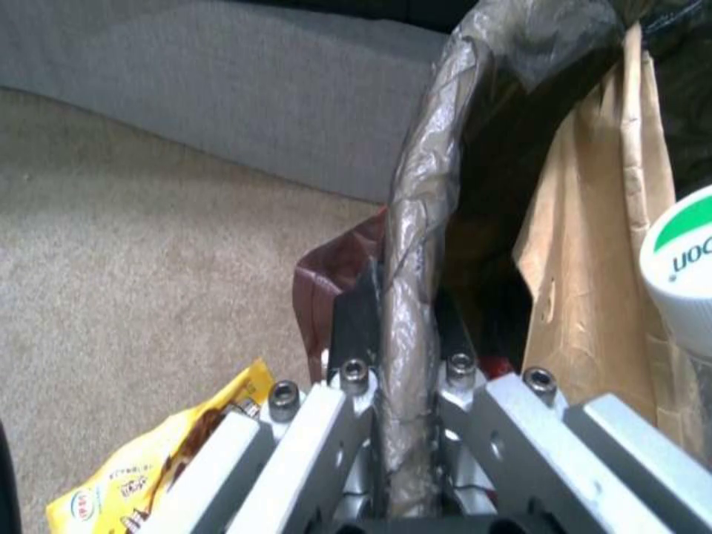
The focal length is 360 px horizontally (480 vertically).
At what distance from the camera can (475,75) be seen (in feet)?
0.390

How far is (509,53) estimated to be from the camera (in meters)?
0.125

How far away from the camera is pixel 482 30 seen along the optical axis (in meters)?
0.122

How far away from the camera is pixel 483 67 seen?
0.395 feet

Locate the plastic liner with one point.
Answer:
(415,245)

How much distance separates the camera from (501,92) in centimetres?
13.0

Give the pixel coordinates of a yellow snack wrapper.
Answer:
(147, 466)

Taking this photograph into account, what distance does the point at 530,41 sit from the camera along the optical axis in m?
0.128
